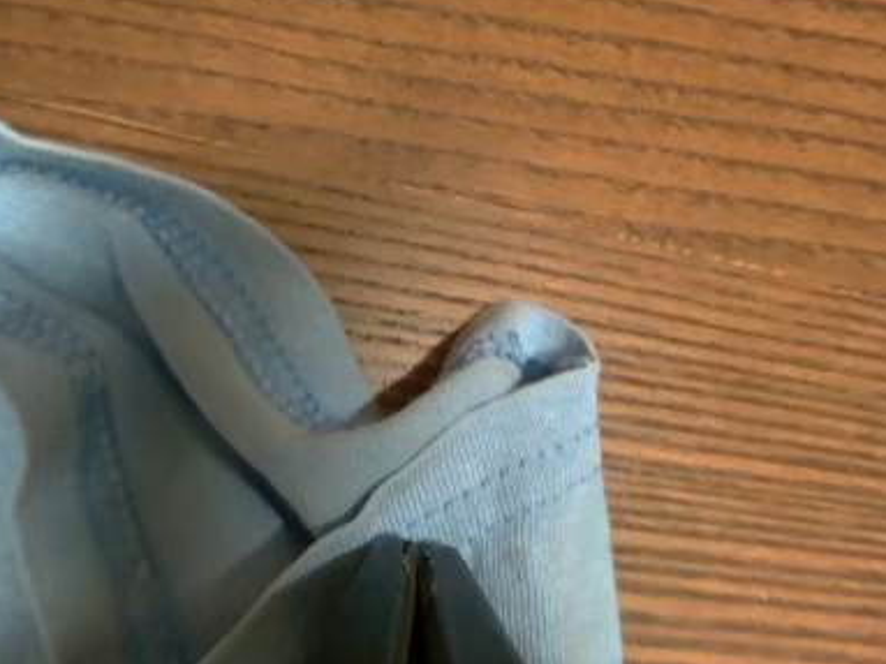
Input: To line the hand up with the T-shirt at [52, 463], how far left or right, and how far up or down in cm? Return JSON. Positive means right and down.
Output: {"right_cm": -5.0, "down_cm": -0.8}
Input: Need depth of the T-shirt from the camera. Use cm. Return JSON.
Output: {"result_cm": 10.3}
